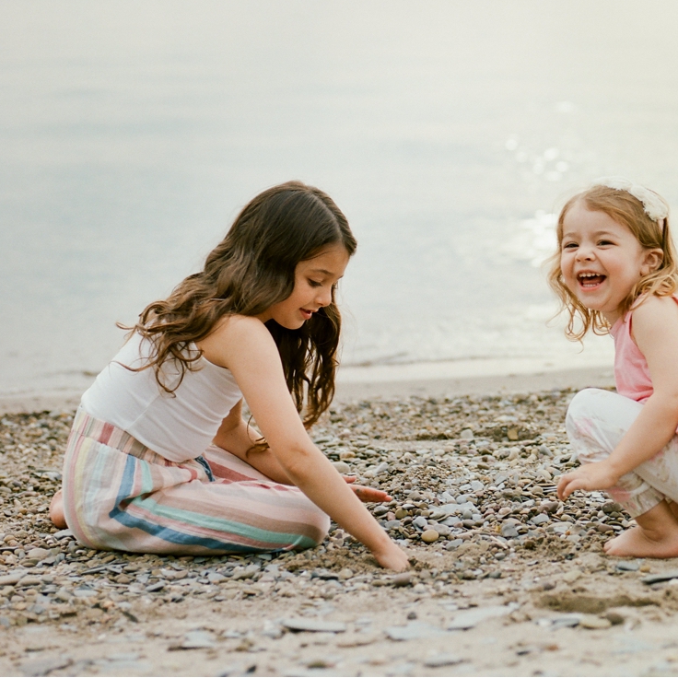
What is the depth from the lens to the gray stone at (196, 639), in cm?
313.3
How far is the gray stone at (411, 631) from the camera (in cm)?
310.2
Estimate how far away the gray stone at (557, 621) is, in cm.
313.3
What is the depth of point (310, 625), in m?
3.21
